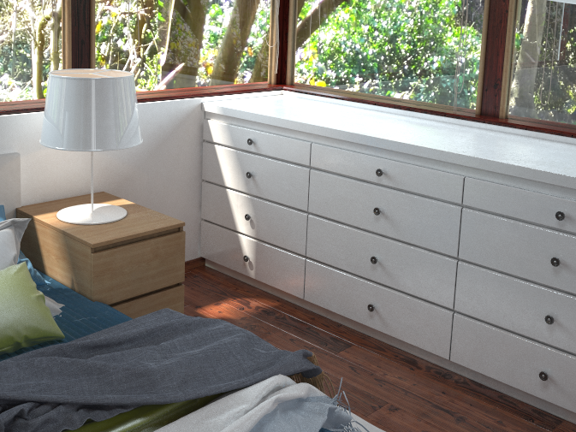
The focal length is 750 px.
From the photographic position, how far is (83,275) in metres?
2.85

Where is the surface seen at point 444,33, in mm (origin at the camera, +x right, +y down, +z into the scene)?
(762, -883, 3542)

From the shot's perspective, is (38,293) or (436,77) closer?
(38,293)

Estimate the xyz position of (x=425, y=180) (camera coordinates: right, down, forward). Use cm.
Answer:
(54, -14, 293)

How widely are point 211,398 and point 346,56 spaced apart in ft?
7.74

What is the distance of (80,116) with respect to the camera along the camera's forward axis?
2812 millimetres

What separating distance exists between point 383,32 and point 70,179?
5.64 ft

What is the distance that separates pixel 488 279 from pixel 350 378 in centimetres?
65

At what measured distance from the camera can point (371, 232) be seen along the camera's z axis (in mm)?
3193

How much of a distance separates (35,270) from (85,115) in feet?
2.07

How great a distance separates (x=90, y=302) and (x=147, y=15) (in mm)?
1509

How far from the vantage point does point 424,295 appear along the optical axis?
9.97ft

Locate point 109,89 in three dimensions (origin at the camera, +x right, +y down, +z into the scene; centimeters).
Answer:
(-69, -48, 283)

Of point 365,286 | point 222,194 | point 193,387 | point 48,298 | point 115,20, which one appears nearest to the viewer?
point 193,387

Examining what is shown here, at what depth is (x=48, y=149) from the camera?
3.24m

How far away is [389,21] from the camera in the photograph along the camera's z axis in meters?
3.75

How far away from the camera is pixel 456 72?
3.54 meters

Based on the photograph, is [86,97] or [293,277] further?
[293,277]

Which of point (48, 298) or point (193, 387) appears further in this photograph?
point (48, 298)

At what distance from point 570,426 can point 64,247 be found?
195 centimetres

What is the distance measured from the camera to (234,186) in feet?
12.2

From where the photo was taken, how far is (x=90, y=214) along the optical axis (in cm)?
307

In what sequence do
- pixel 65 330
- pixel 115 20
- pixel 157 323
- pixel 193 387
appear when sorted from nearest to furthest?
pixel 193 387
pixel 157 323
pixel 65 330
pixel 115 20
